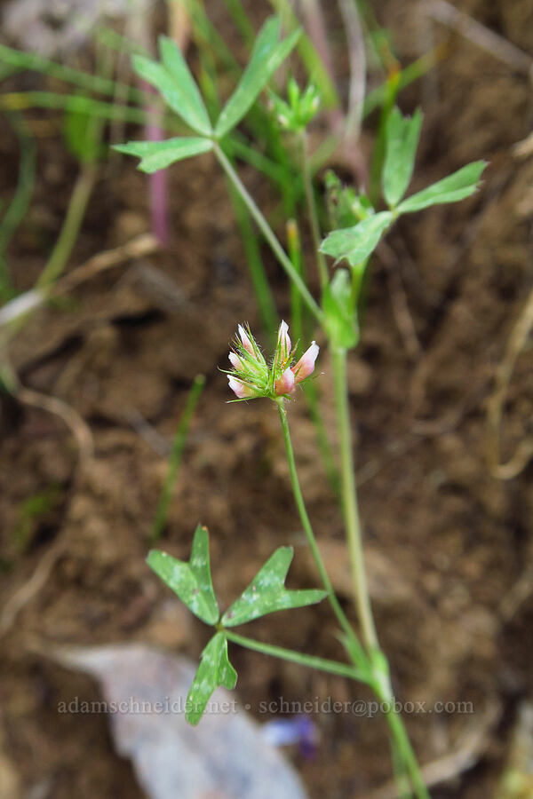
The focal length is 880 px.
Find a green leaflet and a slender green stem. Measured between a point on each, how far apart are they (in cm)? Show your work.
Green leaflet: pixel (256, 74), depth ≈ 9.6 cm
Slender green stem: pixel (351, 502), depth ≈ 10.5 cm
Gap in the image plane ≈ 4.9 cm
Depth gap = 10.5 − 9.6 = 0.9 cm
Distance = √(gap in the image plane² + depth gap²) = √(4.9² + 0.9²) = 5.0 cm
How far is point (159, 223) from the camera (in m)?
0.137
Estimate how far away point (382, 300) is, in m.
0.134
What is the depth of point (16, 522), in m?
0.128
